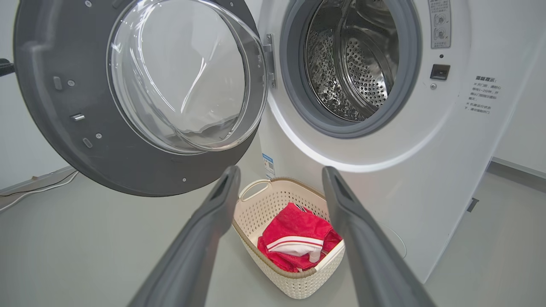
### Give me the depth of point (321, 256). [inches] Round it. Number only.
18

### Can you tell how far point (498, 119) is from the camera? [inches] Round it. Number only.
10

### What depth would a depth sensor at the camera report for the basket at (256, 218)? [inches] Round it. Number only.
23

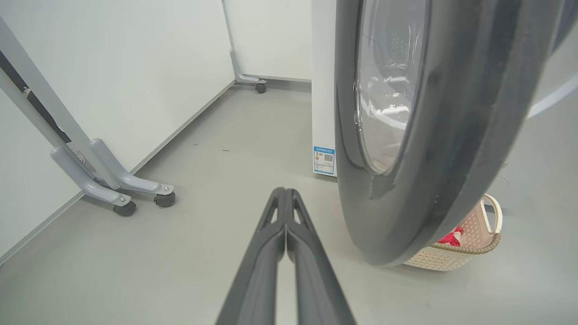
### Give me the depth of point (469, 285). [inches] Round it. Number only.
18

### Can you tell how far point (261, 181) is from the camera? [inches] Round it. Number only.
29

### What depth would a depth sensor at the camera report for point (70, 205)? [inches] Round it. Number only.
26

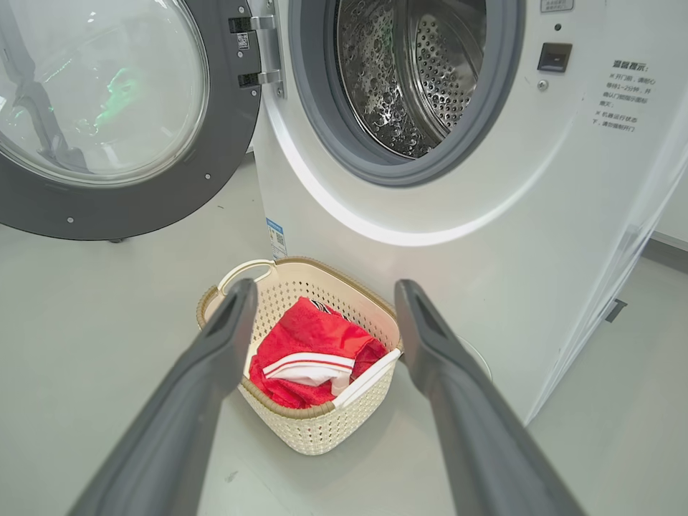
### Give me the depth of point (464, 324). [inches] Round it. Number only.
18

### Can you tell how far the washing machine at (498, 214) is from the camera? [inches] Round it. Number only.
14

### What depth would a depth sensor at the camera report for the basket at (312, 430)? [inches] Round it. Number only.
15

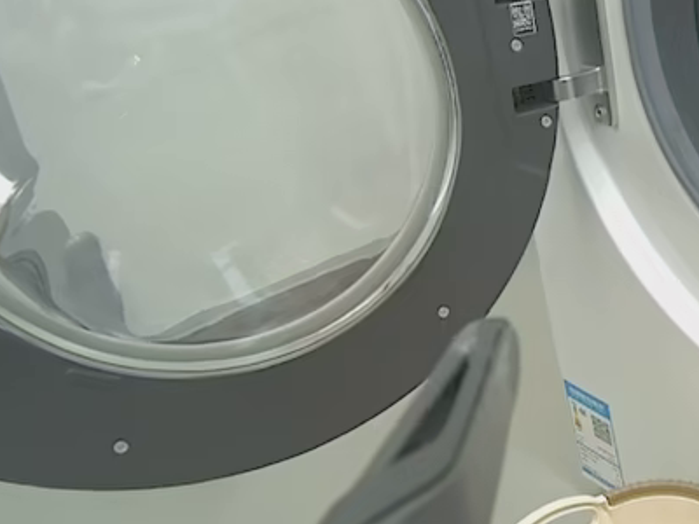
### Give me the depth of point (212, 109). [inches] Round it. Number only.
19

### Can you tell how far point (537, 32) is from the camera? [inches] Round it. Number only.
21

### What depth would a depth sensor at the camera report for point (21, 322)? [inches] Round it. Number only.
19

